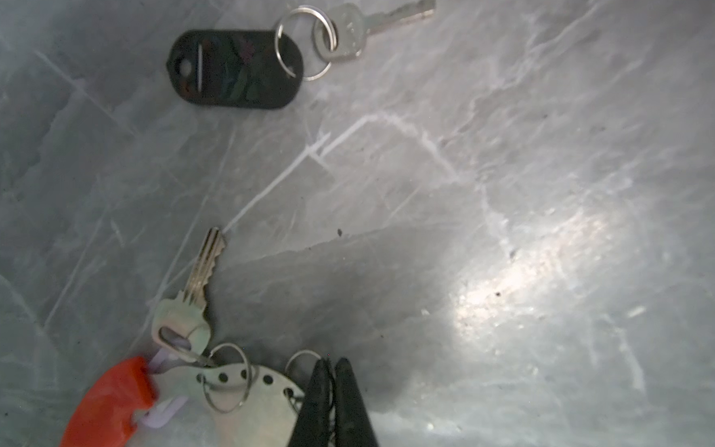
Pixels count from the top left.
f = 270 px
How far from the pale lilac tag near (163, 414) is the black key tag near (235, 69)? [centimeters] 13.7
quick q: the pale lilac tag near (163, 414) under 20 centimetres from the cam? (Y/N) Y.
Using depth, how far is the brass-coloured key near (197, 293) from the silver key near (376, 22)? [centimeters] 10.9
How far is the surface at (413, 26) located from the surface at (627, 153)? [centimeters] 7.0
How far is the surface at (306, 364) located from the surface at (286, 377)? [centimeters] 1.0
